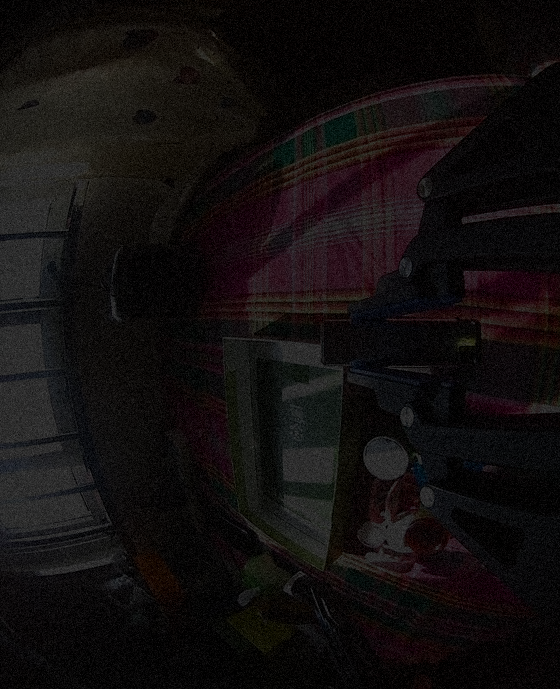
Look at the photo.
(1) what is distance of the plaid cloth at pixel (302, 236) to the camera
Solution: It's roughly 9.3 in from the lens.
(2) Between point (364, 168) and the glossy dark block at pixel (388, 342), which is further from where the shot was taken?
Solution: That's point (364, 168).
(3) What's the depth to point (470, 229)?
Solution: It's about 1.9 in away.
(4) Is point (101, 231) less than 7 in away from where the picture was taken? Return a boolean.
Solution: false
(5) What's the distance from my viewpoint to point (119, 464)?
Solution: That's 18.4 in.
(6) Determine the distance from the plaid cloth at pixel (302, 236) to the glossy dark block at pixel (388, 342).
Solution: I get 6.5 in.
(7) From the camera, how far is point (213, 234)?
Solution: It's roughly 13.7 in from the lens.
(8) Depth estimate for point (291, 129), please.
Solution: I'd say 8.9 in.
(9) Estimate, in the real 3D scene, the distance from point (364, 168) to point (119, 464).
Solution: About 26.6 in apart.
